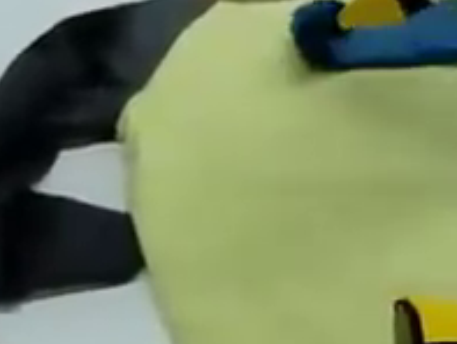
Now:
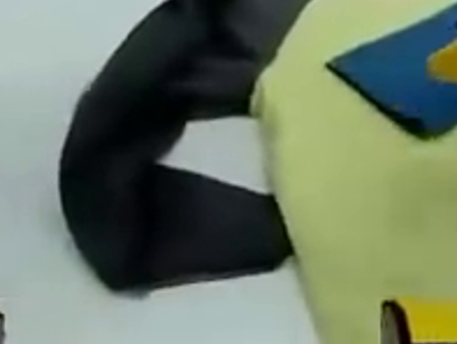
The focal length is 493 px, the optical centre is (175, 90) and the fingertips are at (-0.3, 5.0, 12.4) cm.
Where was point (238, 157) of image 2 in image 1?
[103, 180]
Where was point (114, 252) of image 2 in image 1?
out of view
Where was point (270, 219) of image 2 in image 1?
[126, 235]
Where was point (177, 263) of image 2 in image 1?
[45, 280]
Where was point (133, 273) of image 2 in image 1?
[5, 291]
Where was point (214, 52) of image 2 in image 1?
[86, 84]
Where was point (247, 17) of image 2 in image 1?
[122, 48]
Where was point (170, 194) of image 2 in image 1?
[39, 218]
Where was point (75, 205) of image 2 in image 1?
out of view
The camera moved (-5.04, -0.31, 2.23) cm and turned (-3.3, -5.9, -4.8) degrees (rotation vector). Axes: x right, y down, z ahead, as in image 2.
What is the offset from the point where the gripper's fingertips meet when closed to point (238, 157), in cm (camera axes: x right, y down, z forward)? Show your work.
Same point in image 1: (103, 180)
Lens distortion: small
Without the rotation = (103, 180) rotated by (3.3, 5.9, 4.8) degrees = (149, 146)
Disparity in x = 149 - 238 = -89 px
Pixels from centre = 149 - 175 = -26 px
Depth = (focal length × move right - pixels from centre × move ahead) / disparity = (493 × (-5.04) - (-26) × 2.23) / (-89) = (-2484.72 - (-57.98)) / (-89) = -2426.74 / (-89) = 27.3 cm
Right of the camera = (x - centre x) × depth / focal length = (238 - 175) × 27.3 / 493 = 3.5 cm
Down from the camera = (y - centre y) × depth / focal length = (157 - 90) × 27.3 / 493 = 3.7 cm
Offset = (right, down, depth) - fingertips = (3.5, 3.7, 27.3) - (-0.3, 5.0, 12.4) = (3.8, -1.3, 14.9) cm
Between the fingers? no
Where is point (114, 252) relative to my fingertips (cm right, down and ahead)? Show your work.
Same point in image 1: out of view, so can't triangulate
Depth by eye ≈ 21.4 cm
Right of the camera ≈ -2.8 cm
Down from the camera ≈ 7.3 cm
Offset = (right, down, depth) - fingertips = (-2.8, 7.3, 21.4) - (-0.3, 5.0, 12.4) = (-2.5, 2.3, 9.0) cm
Between the fingers? no
